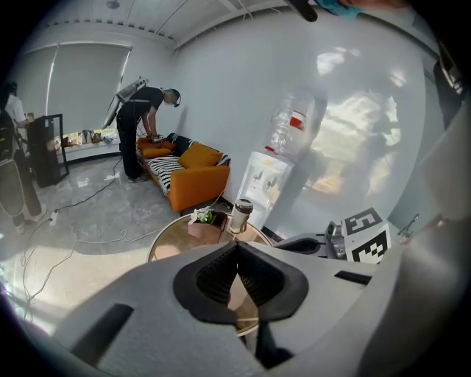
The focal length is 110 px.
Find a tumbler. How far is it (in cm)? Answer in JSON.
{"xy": [240, 215], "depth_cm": 50.7}
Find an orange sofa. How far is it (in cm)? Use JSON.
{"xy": [195, 176], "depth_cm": 93.1}
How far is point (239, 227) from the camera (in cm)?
54.1
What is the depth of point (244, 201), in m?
0.536
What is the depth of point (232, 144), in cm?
120.9
